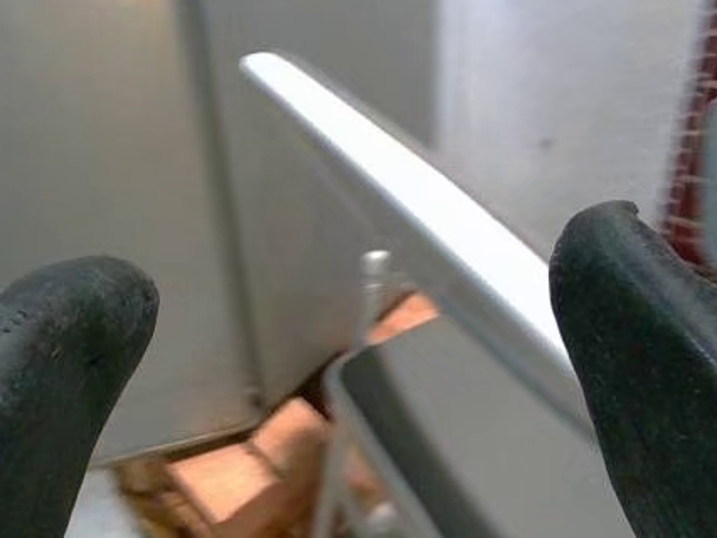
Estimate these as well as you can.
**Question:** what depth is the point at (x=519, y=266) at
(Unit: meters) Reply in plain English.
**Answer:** 0.212 m.

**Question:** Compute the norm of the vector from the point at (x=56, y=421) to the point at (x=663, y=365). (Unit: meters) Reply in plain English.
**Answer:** They're about 0.065 m apart.

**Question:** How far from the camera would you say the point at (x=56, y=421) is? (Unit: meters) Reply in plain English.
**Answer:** Close to 0.070 m.

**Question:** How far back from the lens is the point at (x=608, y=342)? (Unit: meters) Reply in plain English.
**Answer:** 0.088 m.

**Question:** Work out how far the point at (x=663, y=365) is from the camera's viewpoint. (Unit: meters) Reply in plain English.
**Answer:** 0.076 m.

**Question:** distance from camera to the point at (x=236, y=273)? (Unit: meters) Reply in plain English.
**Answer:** Maybe 0.708 m.

